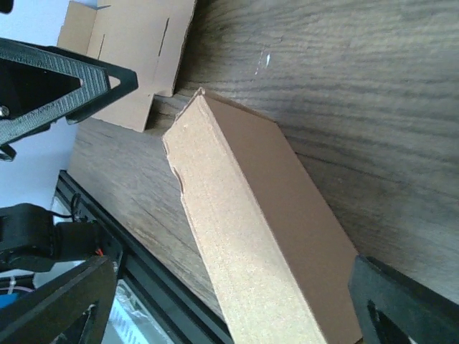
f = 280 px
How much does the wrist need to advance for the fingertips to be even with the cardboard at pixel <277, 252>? 3.8 cm.
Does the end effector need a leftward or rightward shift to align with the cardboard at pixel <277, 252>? Right.
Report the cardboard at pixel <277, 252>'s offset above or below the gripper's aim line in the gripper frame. 2.4 cm down.
